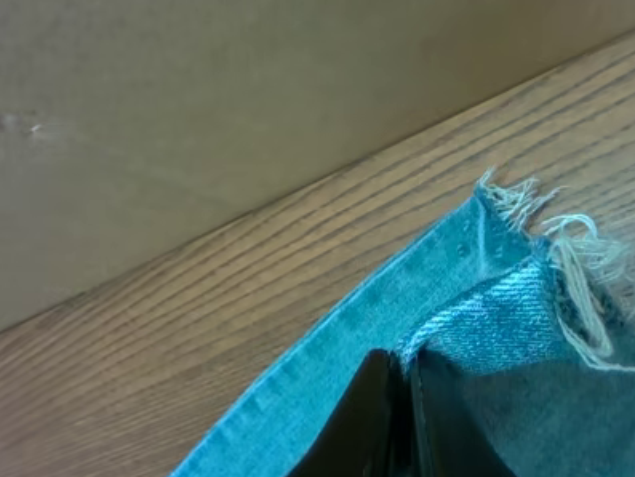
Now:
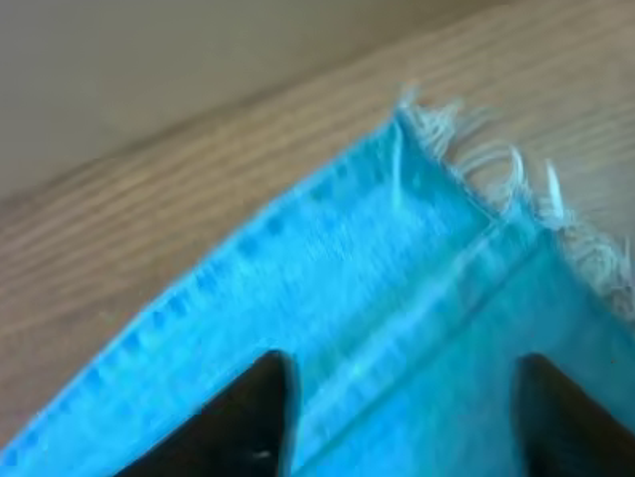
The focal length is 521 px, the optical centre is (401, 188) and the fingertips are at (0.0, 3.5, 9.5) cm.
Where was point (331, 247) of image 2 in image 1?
[425, 313]
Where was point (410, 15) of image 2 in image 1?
[482, 84]
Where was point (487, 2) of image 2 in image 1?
[545, 68]
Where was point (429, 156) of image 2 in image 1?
[510, 226]
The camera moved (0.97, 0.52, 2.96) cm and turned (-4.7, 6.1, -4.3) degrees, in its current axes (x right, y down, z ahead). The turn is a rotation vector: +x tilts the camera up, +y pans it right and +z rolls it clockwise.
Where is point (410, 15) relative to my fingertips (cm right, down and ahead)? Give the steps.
Match in image 1: (482, 84)
Lens distortion: small
With the camera's turn undone = (482, 84) rotated by (4.7, -6.1, 4.3) degrees = (436, 45)
Disparity in y = 45 - 15 = 30 px
Pixels from centre = 45 - 188 = -143 px
Depth = (focal length * move down - pixels from centre * move ahead) / disparity = (521 * 0.52 - (-143) * 2.96) / 30 = (270.92 - (-423.28)) / 30 = 694.2 / 30 = 23.1 cm
Right of the camera = (x - centre x) * depth / focal length = (410 - 401) * 23.1 / 521 = 0.4 cm
Down from the camera = (y - centre y) * depth / focal length = (15 - 188) * 23.1 / 521 = -7.7 cm
Offset = (right, down, depth) - fingertips = (0.4, -7.7, 23.1) - (0.0, 3.5, 9.5) = (0.4, -11.2, 13.6) cm
Between the fingers? no
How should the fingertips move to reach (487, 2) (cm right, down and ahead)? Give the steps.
Match in image 1: (545, 68)
Lens distortion: small
With the camera's turn undone = (545, 68) rotated by (4.7, -6.1, 4.3) degrees = (499, 35)
Disparity in y = 35 - 2 = 33 px
Pixels from centre = 35 - 188 = -153 px
Depth = (focal length * move down - pixels from centre * move ahead) / disparity = (521 * 0.52 - (-153) * 2.96) / 33 = (270.92 - (-452.88)) / 33 = 723.8 / 33 = 21.9 cm
Right of the camera = (x - centre x) * depth / focal length = (487 - 401) * 21.9 / 521 = 3.6 cm
Down from the camera = (y - centre y) * depth / focal length = (2 - 188) * 21.9 / 521 = -7.8 cm
Offset = (right, down, depth) - fingertips = (3.6, -7.8, 21.9) - (0.0, 3.5, 9.5) = (3.6, -11.3, 12.4) cm
Between the fingers? no
